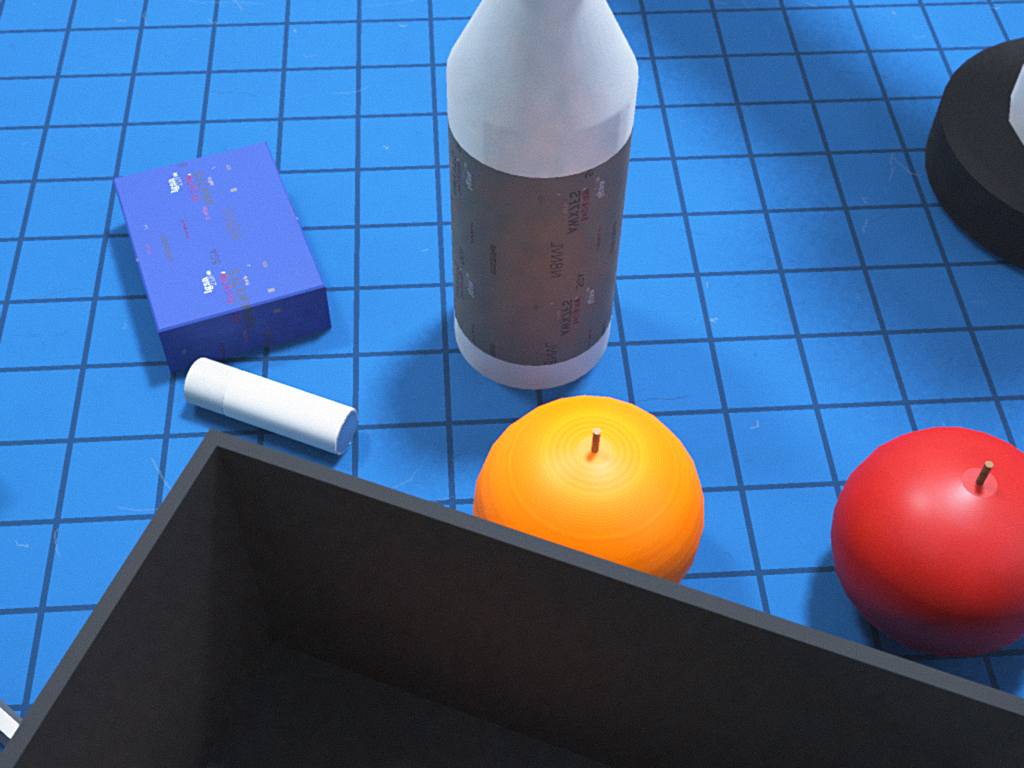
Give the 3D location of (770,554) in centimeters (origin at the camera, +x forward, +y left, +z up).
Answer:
(47.2, -9.3, -6.2)

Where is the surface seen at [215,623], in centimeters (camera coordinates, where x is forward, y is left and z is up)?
(38.9, 8.8, -7.1)

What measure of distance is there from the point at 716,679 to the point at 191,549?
0.146m

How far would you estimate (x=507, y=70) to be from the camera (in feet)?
1.331

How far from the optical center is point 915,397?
51.7 cm

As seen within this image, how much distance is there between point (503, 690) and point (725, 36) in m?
0.383

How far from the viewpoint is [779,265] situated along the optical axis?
0.559 metres

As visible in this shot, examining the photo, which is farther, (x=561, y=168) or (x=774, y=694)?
(x=561, y=168)

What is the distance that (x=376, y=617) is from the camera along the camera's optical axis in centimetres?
39.9

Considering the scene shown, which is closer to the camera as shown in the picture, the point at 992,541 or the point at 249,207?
the point at 992,541

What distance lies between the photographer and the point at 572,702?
1.292ft

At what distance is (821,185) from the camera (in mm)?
590

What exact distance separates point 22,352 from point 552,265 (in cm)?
22.2

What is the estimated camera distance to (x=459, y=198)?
0.457 meters

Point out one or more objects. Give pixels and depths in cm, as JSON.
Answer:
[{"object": "box", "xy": [222, 256], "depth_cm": 52.2}]

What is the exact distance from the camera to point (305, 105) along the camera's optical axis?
61.8 centimetres

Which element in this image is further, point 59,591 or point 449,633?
point 59,591

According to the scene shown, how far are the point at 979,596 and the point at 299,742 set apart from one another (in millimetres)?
219
